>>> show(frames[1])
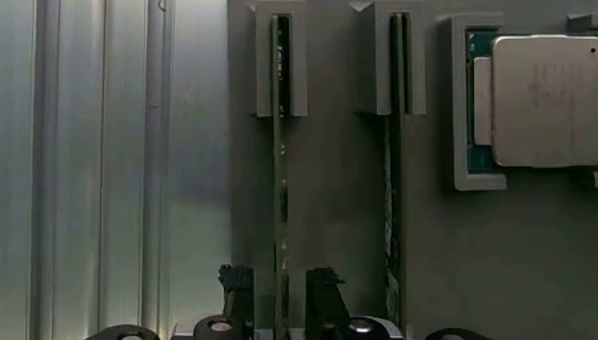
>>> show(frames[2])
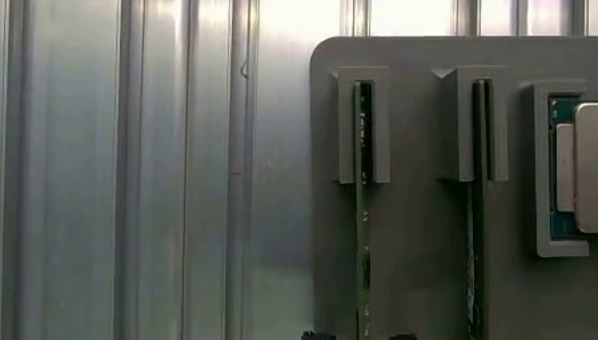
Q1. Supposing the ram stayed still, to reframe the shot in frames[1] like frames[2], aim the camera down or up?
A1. Up

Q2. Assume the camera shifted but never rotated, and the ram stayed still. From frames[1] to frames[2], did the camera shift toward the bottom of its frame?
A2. No

